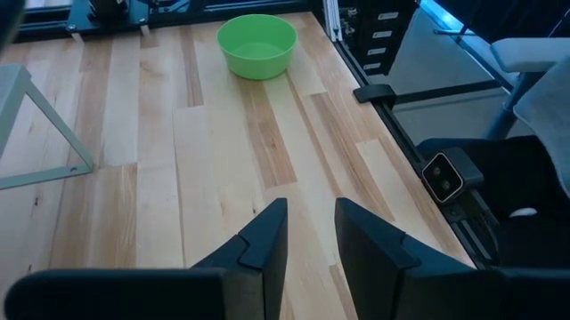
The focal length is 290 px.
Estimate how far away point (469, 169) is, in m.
0.285
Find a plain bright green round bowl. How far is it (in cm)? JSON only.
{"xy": [256, 36], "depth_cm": 47.2}
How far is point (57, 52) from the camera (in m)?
0.461
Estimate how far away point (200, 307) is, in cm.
3.7
